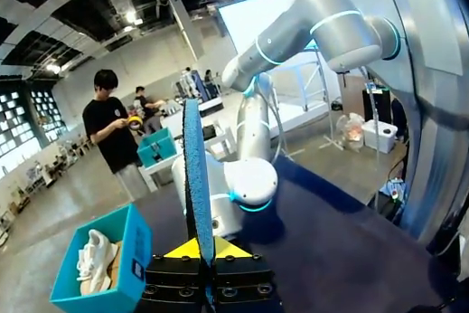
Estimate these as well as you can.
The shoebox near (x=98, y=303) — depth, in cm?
That's 32.0 centimetres.
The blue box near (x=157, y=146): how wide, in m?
I'd put it at 0.299 metres.
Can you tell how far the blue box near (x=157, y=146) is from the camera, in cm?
143.3 centimetres or so.
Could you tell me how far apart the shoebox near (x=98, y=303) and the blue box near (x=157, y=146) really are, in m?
Roughly 1.220 metres in a straight line.
